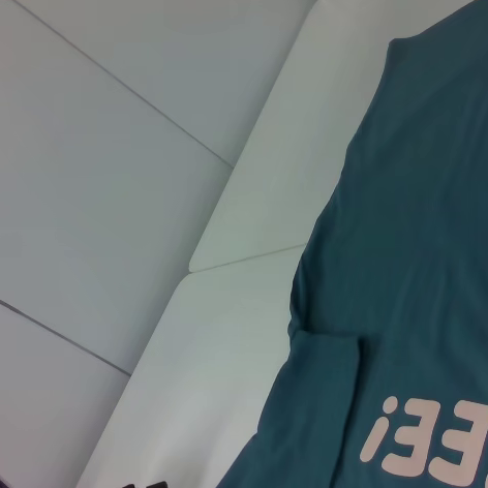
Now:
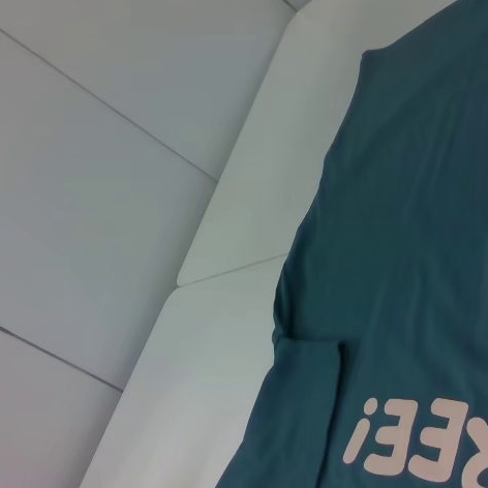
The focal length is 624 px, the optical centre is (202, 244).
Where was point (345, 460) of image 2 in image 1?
[362, 458]
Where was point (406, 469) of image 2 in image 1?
[427, 471]
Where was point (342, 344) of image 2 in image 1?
[362, 340]
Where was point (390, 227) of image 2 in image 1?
[415, 223]
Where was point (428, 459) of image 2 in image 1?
[450, 462]
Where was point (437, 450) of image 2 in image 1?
[460, 453]
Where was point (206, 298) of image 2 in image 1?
[219, 285]
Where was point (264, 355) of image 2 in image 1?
[278, 346]
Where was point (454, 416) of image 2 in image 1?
[478, 419]
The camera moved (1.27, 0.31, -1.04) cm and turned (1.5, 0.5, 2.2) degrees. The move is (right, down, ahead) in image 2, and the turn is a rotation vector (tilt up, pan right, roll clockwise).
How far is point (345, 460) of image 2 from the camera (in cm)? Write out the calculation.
In image 1: (362, 458)
Lens distortion: small
Corrected for the turn = (362, 458) rotated by (-1.5, -0.5, -2.2) degrees = (366, 470)
Parallax in x = 366 - 345 = 21 px
Pixels from centre = 366 - 202 = 164 px
Depth = (focal length * move right - pixels from centre * move ahead) / parallax = (624 * 1.27 - 164 * (-1.04)) / 21 = (792.48 - (-170.56)) / 21 = 963.04 / 21 = 45.9 cm
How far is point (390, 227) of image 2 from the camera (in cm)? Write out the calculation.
In image 1: (415, 223)
Lens distortion: small
Corrected for the turn = (415, 223) rotated by (-1.5, -0.5, -2.2) degrees = (408, 231)
Parallax in x = 408 - 390 = 18 px
Pixels from centre = 408 - 202 = 206 px
Depth = (focal length * move right - pixels from centre * move ahead) / parallax = (624 * 1.27 - 206 * (-1.04)) / 18 = (792.48 - (-214.24)) / 18 = 1006.72 / 18 = 55.9 cm
